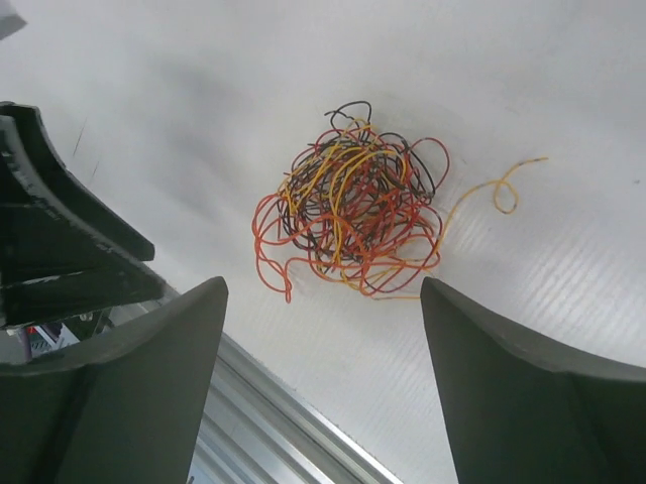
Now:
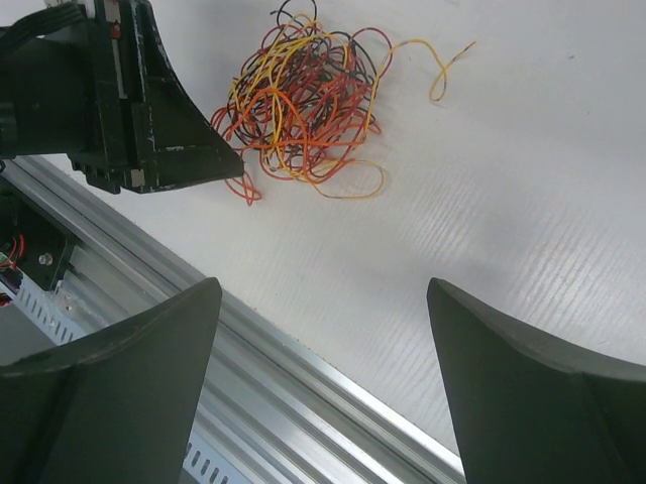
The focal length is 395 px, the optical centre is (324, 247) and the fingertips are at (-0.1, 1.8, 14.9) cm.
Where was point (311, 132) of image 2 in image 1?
[367, 243]
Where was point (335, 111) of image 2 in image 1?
[393, 219]
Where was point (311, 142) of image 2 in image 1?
[367, 252]
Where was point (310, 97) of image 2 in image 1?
[368, 209]
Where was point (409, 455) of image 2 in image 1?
out of view
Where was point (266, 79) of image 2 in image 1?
[322, 183]
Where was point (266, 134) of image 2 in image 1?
[318, 239]
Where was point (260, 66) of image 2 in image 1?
[315, 168]
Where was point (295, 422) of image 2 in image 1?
out of view
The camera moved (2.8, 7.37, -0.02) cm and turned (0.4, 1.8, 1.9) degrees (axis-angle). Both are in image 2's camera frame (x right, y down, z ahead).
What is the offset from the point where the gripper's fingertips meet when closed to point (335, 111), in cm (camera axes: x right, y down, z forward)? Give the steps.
Same point in image 1: (393, 219)
Lens distortion: small
Corrected for the turn = (393, 219) rotated by (-0.4, -1.8, -1.9) degrees = (379, 220)
Parallax in y = 220 - 111 = 109 px
Pixels from centre = 220 - 247 = -27 px
Depth = (focal length * move down - pixels from centre * move ahead) / parallax = (395 * 7.37 - (-27) * (-0.02)) / 109 = (2911.15 - 0.54) / 109 = 2910.61 / 109 = 26.7 cm
Right of the camera = (x - centre x) * depth / focal length = (335 - 324) * 26.7 / 395 = 0.7 cm
Down from the camera = (y - centre y) * depth / focal length = (111 - 247) * 26.7 / 395 = -9.2 cm
From the fingertips = (right, down, depth) - fingertips = (0.7, -9.2, 26.7) - (-0.1, 1.8, 14.9) = (0.8, -11.0, 11.8) cm
Between the fingers? no
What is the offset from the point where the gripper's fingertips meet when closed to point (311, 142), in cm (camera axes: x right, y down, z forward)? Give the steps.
Same point in image 1: (367, 252)
Lens distortion: small
Corrected for the turn = (367, 252) rotated by (-0.4, -1.8, -1.9) degrees = (355, 254)
Parallax in y = 254 - 142 = 112 px
Pixels from centre = 254 - 247 = 7 px
Depth = (focal length * move down - pixels from centre * move ahead) / parallax = (395 * 7.37 - 7 * (-0.02)) / 112 = (2911.15 - (-0.14)) / 112 = 2911.29 / 112 = 26.0 cm
Right of the camera = (x - centre x) * depth / focal length = (311 - 324) * 26.0 / 395 = -0.9 cm
Down from the camera = (y - centre y) * depth / focal length = (142 - 247) * 26.0 / 395 = -6.9 cm
From the fingertips = (right, down, depth) - fingertips = (-0.9, -6.9, 26.0) - (-0.1, 1.8, 14.9) = (-0.8, -8.7, 11.1) cm
Between the fingers? no
